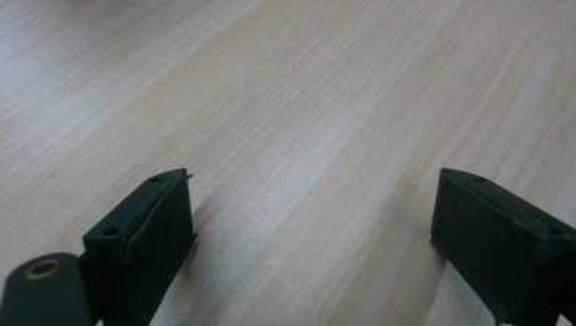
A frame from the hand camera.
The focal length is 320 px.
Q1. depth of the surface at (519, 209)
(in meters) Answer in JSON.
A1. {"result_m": 0.067}

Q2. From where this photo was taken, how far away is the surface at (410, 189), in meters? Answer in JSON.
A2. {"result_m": 0.113}

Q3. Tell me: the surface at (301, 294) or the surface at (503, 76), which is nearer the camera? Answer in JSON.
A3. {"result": "surface at (301, 294)"}

